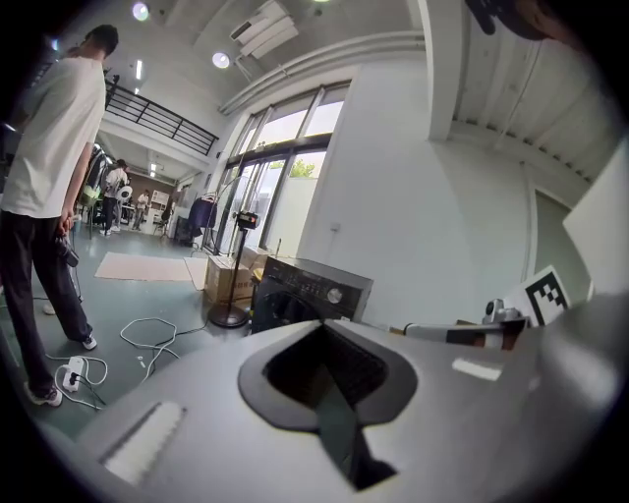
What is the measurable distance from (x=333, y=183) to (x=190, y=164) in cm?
450.7

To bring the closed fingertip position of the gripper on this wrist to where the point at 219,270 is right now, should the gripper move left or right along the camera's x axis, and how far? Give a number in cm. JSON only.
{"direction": "left", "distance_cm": 104.9}

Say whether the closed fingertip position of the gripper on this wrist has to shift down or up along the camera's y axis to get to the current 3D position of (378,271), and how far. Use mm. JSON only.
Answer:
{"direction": "down", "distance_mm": 138}

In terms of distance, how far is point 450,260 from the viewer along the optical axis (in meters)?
0.974

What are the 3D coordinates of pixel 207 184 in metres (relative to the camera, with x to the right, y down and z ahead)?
(-2.949, -1.770, 3.231)

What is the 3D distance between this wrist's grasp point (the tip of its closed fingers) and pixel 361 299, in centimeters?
57.4

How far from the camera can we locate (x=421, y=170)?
1.133m

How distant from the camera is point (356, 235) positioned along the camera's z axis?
1.379 metres

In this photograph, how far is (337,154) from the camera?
1.565 meters

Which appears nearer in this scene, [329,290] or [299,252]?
[329,290]

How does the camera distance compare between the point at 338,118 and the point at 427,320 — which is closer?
the point at 427,320

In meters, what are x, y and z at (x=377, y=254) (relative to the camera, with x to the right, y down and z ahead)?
(0.535, 0.043, 1.266)

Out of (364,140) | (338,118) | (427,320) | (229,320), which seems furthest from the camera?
(338,118)

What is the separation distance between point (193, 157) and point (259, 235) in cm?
361.3

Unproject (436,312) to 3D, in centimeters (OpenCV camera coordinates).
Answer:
(98.4, 52.2, 97.6)

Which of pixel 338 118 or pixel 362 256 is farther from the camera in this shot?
pixel 338 118

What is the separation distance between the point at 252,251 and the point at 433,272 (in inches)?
78.26

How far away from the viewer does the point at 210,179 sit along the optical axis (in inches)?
125.20

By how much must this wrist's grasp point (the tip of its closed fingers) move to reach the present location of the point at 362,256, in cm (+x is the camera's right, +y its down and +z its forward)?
(40.0, 1.0, 122.3)

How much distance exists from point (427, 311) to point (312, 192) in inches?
76.25

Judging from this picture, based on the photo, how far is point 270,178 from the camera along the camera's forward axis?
249.8 centimetres

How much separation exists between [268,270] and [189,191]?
4866 mm

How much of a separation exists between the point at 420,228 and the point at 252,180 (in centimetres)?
301.0

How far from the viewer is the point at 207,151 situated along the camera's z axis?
3.454m

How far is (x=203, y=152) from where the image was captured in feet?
11.053

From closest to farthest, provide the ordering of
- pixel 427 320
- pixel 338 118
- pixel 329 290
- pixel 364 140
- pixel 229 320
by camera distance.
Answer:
pixel 329 290, pixel 427 320, pixel 229 320, pixel 364 140, pixel 338 118

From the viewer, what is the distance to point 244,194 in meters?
2.709
